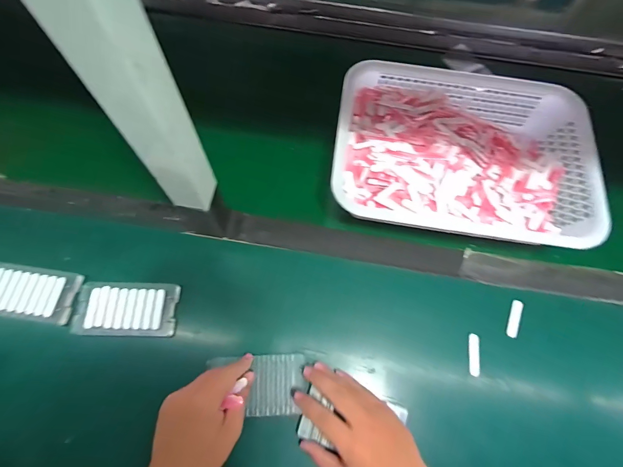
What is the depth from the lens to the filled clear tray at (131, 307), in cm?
43.7
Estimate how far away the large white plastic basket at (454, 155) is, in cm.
50.3
